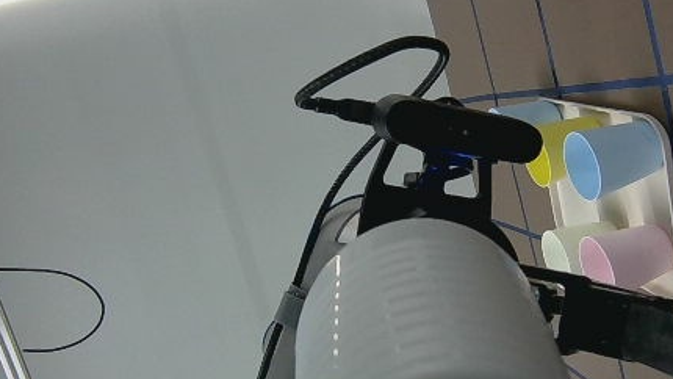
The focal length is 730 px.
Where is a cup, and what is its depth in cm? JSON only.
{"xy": [608, 158], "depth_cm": 73.5}
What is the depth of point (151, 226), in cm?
168.8
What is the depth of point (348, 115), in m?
0.366
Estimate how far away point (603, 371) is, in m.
1.105
